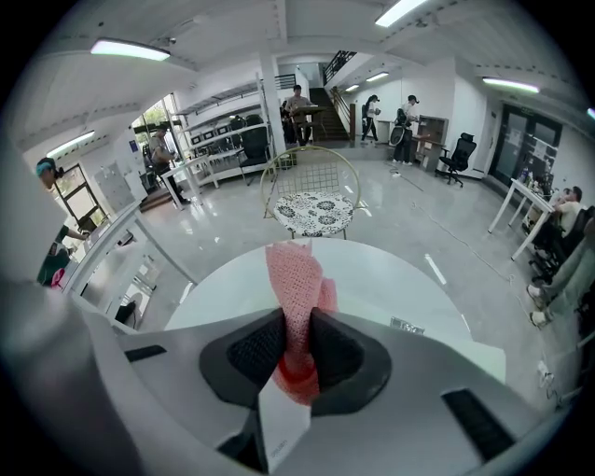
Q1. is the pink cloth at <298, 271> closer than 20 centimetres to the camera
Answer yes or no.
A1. yes

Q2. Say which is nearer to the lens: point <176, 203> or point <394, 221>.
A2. point <394, 221>

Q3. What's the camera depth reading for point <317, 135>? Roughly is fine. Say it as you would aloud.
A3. four hundred two centimetres

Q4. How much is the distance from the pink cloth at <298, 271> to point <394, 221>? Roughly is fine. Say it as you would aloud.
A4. one hundred fifty-seven centimetres

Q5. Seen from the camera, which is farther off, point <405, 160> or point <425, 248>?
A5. point <405, 160>

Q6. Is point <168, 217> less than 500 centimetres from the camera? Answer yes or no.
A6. yes

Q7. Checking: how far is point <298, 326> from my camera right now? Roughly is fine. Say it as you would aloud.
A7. nine centimetres

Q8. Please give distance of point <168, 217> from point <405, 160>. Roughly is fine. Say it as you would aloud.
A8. five hundred forty-seven centimetres

